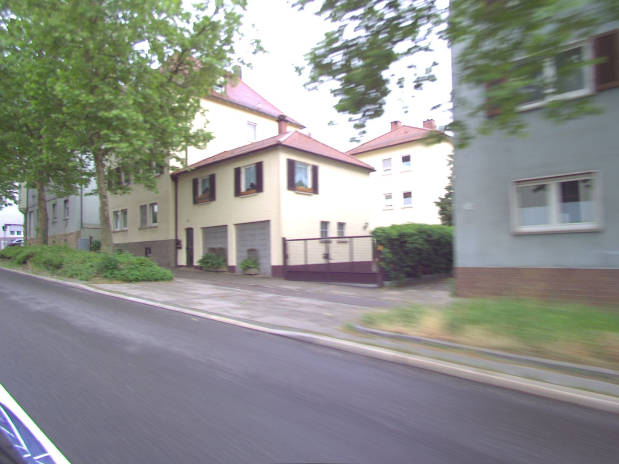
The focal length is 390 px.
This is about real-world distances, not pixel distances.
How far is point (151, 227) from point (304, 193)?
1150cm

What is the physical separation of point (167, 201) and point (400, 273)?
14.6m

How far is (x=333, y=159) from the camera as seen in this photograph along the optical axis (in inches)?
750

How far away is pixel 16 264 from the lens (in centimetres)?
1858

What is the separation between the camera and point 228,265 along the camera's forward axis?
61.8ft

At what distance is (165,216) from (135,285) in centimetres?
1048

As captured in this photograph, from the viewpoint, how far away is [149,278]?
13.5 metres

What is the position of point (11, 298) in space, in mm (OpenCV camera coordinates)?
(-7645, 1666, 10050)

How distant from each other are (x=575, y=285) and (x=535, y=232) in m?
1.48

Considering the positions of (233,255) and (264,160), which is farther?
(233,255)

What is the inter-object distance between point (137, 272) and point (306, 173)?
8494 mm

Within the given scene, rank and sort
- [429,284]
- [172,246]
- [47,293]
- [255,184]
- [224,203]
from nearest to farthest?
1. [47,293]
2. [429,284]
3. [255,184]
4. [224,203]
5. [172,246]

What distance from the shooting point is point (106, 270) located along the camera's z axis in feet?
41.7

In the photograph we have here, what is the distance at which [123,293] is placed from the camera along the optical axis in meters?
10.4

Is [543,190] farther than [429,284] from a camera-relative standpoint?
No

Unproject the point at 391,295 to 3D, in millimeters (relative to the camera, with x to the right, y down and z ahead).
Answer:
(2431, 1841, 11407)

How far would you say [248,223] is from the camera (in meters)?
18.1

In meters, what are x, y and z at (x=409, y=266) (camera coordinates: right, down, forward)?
(3.69, 1.25, 14.13)

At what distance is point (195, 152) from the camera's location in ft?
77.3

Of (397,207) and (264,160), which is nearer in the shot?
(264,160)

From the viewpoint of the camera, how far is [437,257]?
15599 millimetres

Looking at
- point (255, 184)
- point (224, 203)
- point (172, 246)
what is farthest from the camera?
point (172, 246)

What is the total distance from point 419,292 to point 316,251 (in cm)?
683
